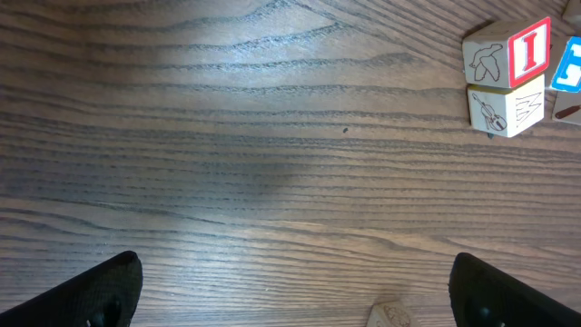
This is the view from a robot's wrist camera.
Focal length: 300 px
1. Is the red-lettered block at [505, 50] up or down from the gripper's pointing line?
up
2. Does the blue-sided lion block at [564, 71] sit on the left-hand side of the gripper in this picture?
no
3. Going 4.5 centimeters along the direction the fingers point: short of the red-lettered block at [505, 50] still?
yes
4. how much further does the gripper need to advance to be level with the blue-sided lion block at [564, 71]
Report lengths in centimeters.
around 12 centimeters
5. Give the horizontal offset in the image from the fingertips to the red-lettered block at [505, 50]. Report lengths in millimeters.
right by 118 millimeters
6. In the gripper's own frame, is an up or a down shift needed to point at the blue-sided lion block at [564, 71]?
up
